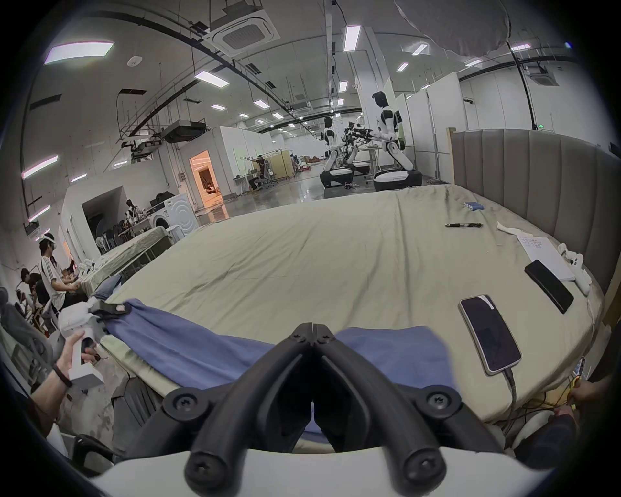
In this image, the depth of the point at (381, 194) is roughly 0.98 m.
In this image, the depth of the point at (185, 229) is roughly 2.53 m.
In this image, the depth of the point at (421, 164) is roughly 3.24 m.
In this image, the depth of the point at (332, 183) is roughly 3.82 m.
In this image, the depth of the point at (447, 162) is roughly 2.28 m.
